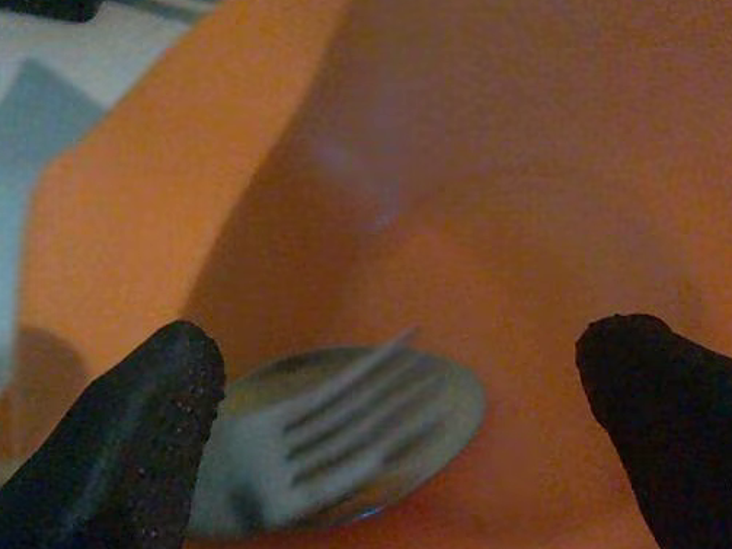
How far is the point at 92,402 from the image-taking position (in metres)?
0.073

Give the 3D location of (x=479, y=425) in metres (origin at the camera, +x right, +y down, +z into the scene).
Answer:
(0.024, 0.033, 0.127)

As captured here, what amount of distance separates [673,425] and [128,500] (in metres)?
0.068

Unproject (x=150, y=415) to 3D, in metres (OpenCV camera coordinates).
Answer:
(-0.027, 0.018, 0.072)

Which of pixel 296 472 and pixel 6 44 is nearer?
pixel 296 472

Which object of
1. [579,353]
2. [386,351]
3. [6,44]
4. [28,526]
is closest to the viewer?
[28,526]

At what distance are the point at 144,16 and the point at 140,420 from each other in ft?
0.936

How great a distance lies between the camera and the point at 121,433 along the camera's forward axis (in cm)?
6.7

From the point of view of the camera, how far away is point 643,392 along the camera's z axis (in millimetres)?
85

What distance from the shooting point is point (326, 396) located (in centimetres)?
12.1

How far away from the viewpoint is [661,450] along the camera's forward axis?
7.9cm

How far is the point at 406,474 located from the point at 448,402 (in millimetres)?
22

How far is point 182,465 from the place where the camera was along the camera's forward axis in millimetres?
81

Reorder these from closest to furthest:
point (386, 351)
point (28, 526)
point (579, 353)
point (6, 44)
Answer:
point (28, 526) → point (579, 353) → point (386, 351) → point (6, 44)

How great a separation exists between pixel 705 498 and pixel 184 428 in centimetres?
6.8

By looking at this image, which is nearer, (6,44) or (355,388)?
(355,388)

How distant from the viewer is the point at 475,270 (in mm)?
156

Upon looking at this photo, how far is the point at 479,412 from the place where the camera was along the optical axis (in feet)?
0.418

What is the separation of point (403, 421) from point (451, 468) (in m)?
0.014

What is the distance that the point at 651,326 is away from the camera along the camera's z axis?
9.2 cm

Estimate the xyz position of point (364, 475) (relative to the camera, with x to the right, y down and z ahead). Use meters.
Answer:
(0.000, 0.039, 0.113)

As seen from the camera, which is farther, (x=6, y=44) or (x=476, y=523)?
(x=6, y=44)
